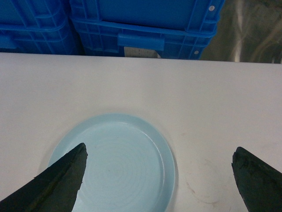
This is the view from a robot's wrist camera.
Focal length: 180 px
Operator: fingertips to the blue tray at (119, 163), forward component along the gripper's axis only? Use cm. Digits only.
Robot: 11.6
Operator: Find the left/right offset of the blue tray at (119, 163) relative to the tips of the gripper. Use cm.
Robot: left 4.7
